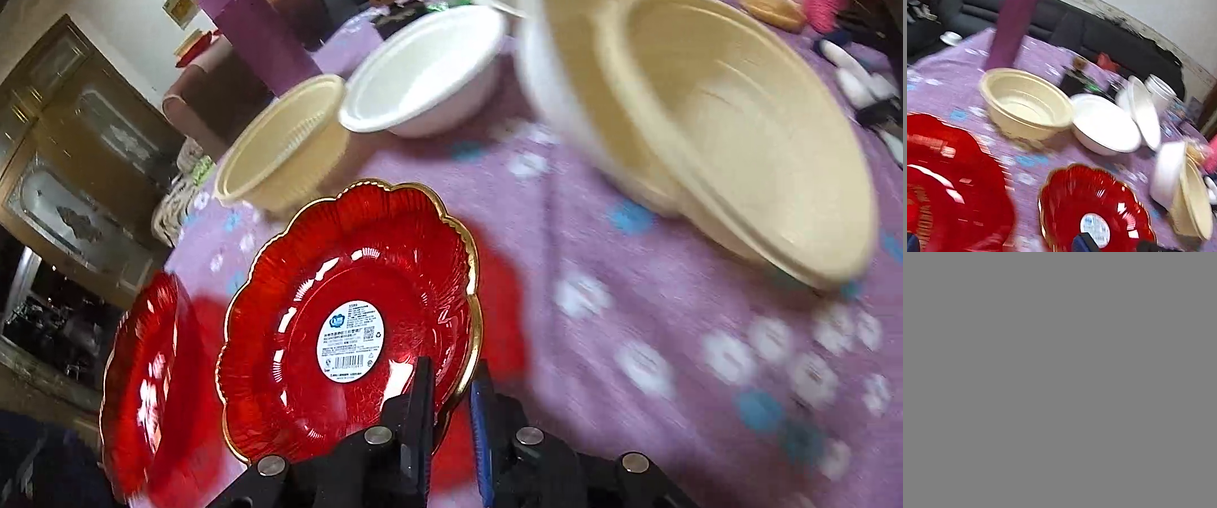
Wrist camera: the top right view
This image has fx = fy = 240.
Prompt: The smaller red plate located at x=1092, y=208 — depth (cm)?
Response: Roughly 29.3 centimetres.

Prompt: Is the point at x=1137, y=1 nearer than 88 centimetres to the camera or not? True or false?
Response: False.

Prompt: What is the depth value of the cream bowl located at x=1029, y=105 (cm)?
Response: Roughly 42.0 centimetres.

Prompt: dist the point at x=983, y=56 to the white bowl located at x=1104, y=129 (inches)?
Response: Roughly 11.8 inches.

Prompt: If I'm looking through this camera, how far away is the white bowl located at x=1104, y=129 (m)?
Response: Roughly 0.449 metres.

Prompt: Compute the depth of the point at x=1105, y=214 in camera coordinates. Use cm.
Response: Roughly 29.5 centimetres.

